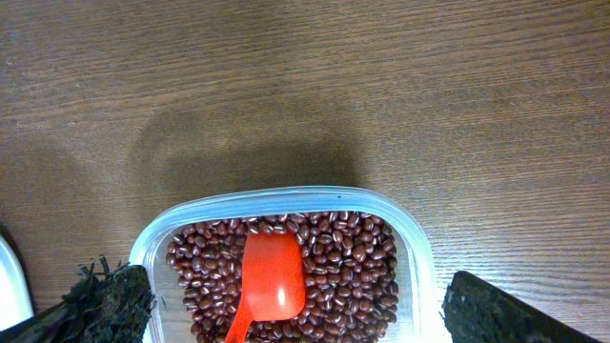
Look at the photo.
Ignoring sideways offset, the scoop is ahead of the fingertips along the gripper's axis by 5 centimeters.
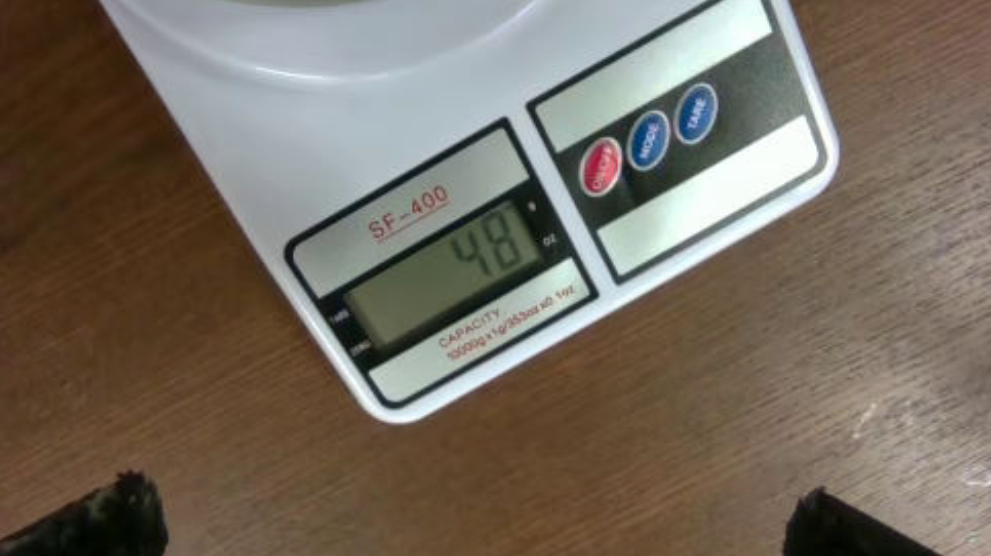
Ignoring sideways offset, the scale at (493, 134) is ahead of the fingertips along the gripper's axis by 10 centimeters.
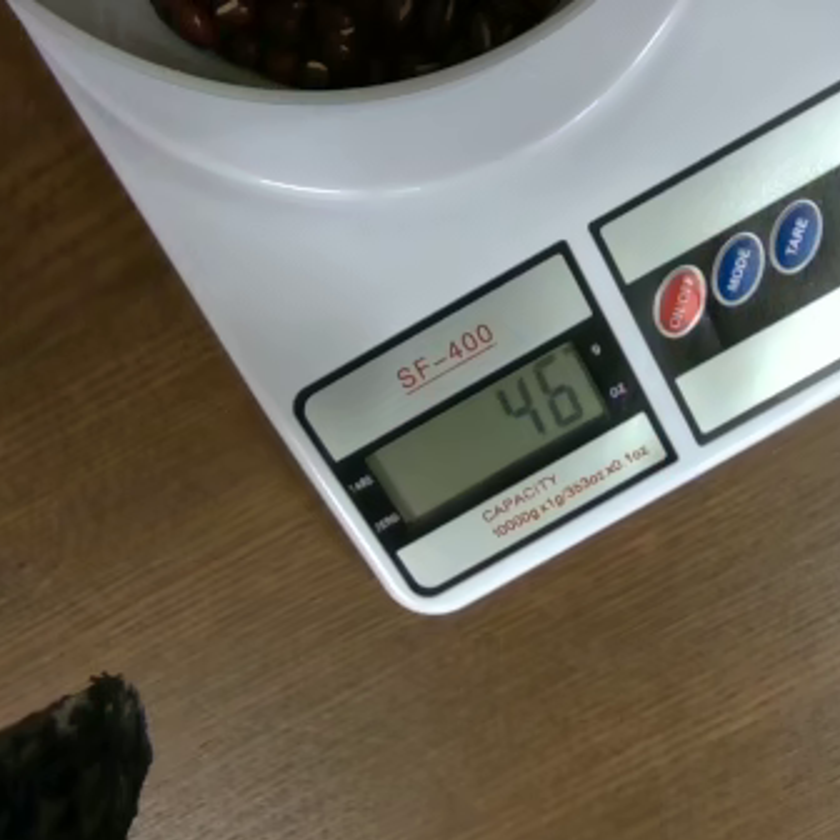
Ignoring sideways offset, the scale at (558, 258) is ahead of the fingertips along the gripper's axis by 10 centimeters.
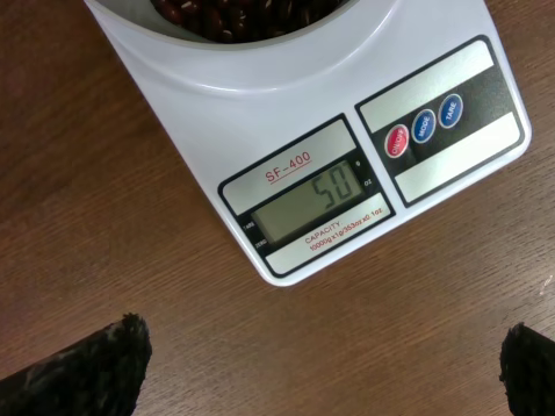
Ignoring sideways offset, the scale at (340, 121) is ahead of the fingertips along the gripper's axis by 10 centimeters.
